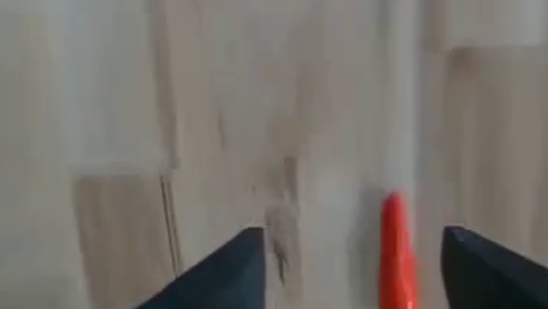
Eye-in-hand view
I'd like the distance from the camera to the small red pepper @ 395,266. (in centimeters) 18.2
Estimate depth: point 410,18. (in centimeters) 16.6
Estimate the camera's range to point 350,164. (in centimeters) 17.9
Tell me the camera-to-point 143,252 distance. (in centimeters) 19.8
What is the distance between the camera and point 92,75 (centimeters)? 18.6
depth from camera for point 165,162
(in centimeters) 18.9
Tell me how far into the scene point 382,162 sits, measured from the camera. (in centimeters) 17.8
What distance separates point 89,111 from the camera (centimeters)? 18.9
